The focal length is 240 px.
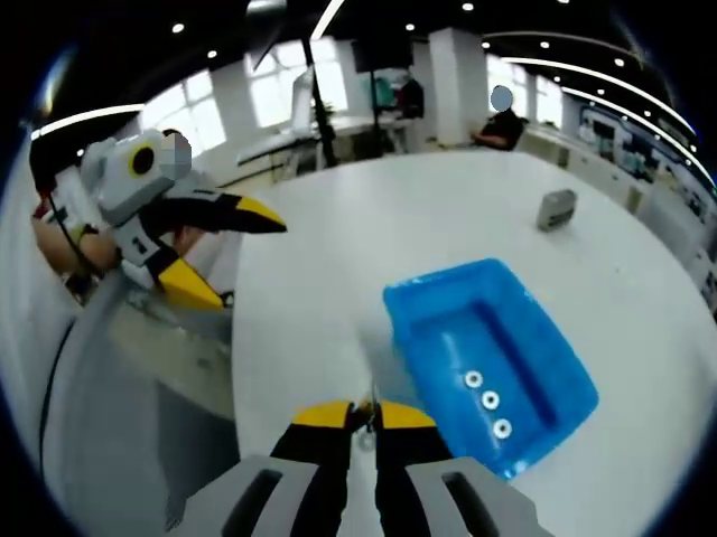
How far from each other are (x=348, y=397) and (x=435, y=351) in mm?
86

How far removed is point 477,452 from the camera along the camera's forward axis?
130 mm

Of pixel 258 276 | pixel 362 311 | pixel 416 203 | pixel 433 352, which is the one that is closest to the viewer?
pixel 433 352

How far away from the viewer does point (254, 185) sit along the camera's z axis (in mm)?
3142

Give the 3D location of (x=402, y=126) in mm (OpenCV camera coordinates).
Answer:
(378, -1465, 1810)

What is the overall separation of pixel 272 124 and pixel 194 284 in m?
4.026

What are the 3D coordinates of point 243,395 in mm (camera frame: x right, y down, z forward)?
(-112, 104, 188)

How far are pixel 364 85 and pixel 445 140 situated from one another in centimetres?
237.7

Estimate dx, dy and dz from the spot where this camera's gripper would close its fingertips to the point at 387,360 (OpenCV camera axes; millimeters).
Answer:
(19, 5, 79)

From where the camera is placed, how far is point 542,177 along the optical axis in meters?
0.531

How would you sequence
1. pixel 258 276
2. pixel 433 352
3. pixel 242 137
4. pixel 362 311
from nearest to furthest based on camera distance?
pixel 433 352 → pixel 362 311 → pixel 258 276 → pixel 242 137

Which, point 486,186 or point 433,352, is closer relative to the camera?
point 433,352

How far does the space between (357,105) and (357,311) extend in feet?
13.881

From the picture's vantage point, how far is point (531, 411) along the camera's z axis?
14.1 centimetres

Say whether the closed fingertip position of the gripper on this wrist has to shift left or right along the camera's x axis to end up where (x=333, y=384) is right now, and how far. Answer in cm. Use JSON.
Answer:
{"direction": "left", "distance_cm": 2.9}

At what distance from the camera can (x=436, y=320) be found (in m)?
0.224

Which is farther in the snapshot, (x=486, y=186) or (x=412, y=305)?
(x=486, y=186)

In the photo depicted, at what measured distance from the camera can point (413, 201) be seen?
16.67 inches

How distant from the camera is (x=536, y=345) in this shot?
0.159m

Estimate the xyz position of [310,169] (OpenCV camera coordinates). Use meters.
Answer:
(-0.471, -1.082, 1.985)

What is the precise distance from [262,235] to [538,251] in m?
0.465

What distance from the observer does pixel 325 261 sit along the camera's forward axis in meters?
0.319

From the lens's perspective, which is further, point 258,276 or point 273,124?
point 273,124

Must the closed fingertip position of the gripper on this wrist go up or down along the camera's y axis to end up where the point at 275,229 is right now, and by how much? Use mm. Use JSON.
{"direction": "up", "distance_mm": 107}

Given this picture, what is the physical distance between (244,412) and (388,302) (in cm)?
16.4

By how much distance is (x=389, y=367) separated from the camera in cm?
19.9

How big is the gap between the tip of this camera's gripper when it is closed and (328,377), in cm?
8.2
